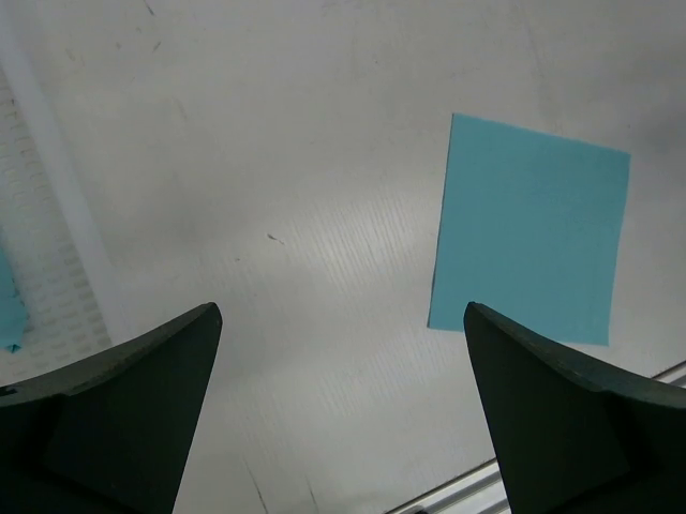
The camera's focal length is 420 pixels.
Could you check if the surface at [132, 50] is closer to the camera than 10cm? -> no
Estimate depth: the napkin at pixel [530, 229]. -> 40.8cm
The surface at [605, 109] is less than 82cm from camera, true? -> yes
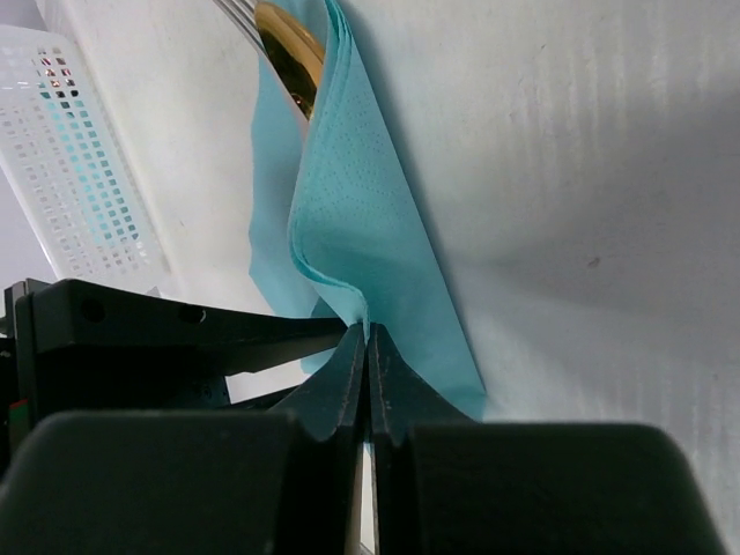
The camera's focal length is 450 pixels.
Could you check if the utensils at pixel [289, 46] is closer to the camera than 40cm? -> yes
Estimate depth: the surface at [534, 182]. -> 11.6cm
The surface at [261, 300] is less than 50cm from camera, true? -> yes
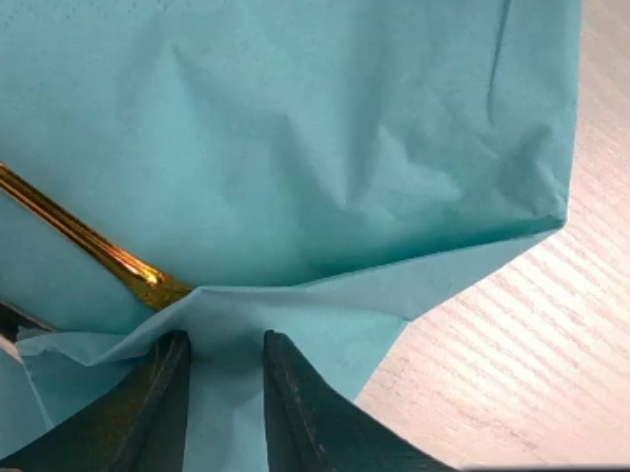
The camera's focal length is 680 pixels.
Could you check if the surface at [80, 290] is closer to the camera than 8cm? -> no
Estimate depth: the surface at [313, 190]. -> 15.2cm
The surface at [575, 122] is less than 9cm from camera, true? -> no
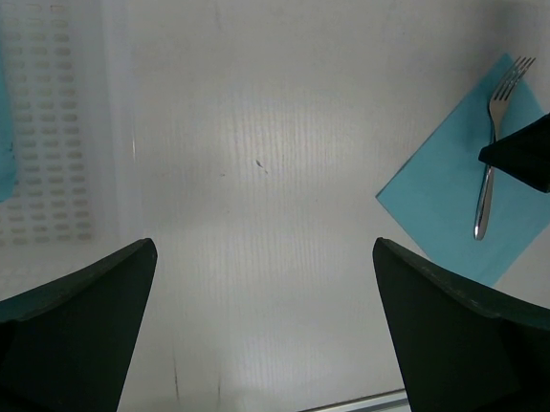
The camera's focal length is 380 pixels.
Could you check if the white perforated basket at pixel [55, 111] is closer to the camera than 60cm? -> yes
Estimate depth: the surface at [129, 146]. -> 29.9cm
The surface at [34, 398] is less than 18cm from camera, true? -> yes
